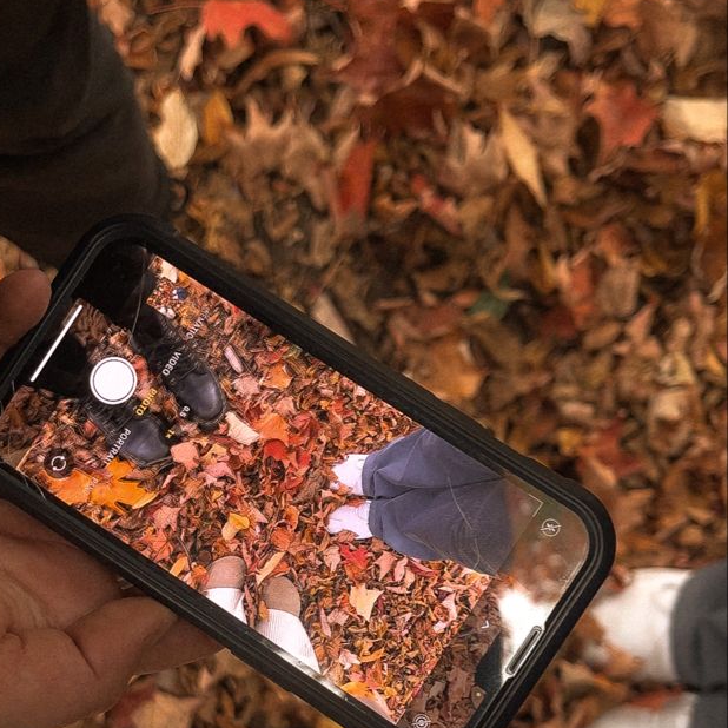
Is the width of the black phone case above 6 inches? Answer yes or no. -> No
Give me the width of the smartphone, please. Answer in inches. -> 3.0
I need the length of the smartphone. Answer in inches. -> 5.8
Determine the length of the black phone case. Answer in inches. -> 5.7
